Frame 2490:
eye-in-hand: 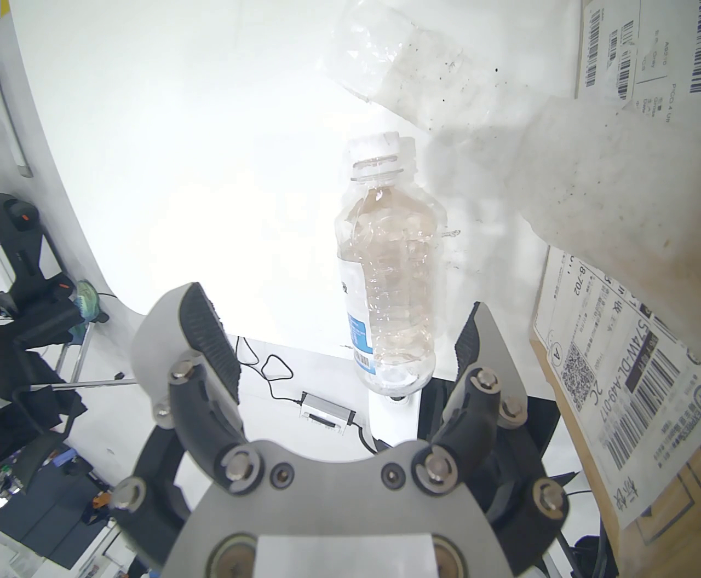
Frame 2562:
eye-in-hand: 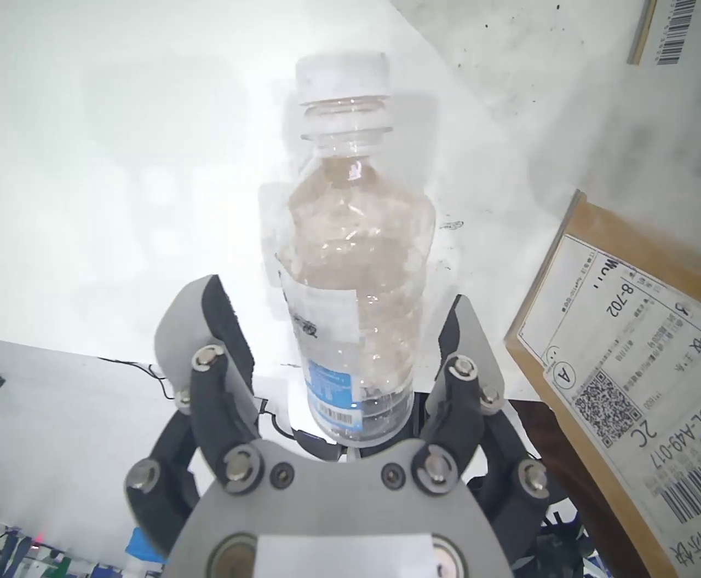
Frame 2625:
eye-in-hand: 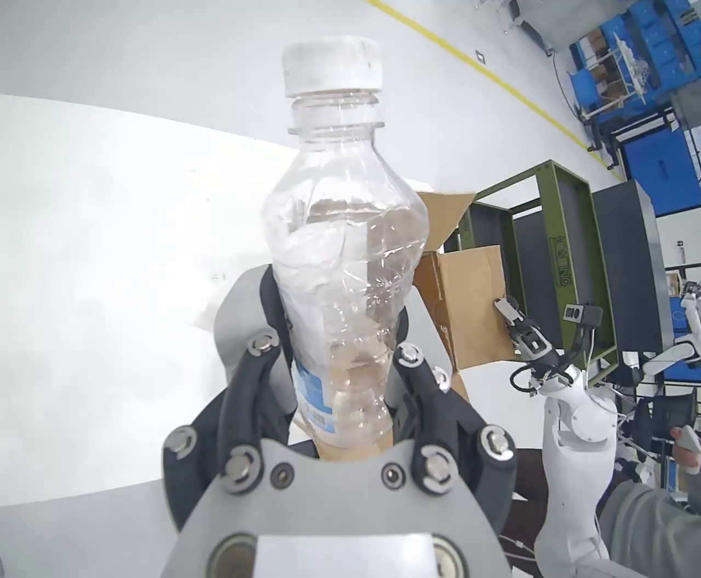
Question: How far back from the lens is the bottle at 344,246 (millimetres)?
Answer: 87 mm from the camera.

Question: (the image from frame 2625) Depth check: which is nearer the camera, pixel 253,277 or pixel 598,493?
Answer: That would be pixel 253,277.

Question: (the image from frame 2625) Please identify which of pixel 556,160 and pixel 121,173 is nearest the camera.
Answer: Pixel 121,173 sits closer.

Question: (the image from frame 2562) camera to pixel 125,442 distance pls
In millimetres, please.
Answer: Maybe 1372 mm.

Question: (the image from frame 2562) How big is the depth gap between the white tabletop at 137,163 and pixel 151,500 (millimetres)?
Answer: By about 62 mm.

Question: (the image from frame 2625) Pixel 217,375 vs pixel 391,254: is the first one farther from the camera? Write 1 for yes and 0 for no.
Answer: 1

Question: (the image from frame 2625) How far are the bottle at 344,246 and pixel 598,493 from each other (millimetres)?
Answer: About 650 mm, straight-line.

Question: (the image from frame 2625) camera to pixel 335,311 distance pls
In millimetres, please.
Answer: Estimated at 98 mm.

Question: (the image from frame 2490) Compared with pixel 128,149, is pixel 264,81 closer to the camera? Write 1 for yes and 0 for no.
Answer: 1

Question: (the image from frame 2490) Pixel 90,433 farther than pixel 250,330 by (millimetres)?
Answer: 2413 mm, approximately.

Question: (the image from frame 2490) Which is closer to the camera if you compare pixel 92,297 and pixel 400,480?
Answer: Closer: pixel 400,480

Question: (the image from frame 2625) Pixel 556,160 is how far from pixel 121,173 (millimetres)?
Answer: The distance is about 3999 mm.

